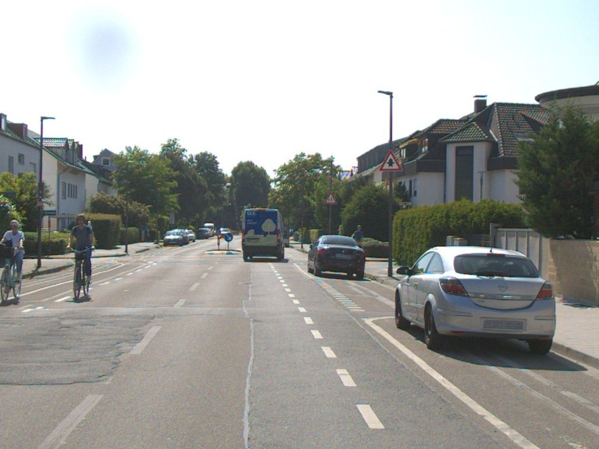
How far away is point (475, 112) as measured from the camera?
6796 cm

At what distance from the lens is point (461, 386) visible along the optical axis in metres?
9.03

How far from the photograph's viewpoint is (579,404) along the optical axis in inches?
333

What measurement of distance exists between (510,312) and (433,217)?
74.2ft

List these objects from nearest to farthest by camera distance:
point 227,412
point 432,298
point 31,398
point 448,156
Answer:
point 227,412 → point 31,398 → point 432,298 → point 448,156

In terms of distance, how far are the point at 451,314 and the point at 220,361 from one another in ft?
11.0

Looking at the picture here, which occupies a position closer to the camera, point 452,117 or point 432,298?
point 432,298

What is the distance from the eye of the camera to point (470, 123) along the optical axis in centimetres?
6318

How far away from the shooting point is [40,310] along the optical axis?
52.7 feet

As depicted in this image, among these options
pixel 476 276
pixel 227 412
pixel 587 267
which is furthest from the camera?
pixel 587 267

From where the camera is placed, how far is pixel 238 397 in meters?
8.02

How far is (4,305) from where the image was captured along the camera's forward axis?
17833 millimetres

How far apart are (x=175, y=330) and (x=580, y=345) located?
5743 millimetres

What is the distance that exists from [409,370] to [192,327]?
4599 millimetres

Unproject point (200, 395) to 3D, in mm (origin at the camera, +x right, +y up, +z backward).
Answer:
(-905, -1488, -8022)

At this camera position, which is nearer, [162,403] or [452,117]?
[162,403]

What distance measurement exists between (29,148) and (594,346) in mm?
61174

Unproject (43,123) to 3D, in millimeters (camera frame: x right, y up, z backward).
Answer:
(-10408, 3936, -35619)

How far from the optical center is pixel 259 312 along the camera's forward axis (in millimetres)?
16230

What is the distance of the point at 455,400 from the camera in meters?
8.33

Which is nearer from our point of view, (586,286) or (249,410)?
(249,410)

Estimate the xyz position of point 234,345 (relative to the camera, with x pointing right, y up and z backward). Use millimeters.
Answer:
(-861, -1519, -11580)

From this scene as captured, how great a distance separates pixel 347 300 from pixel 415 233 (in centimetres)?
1845
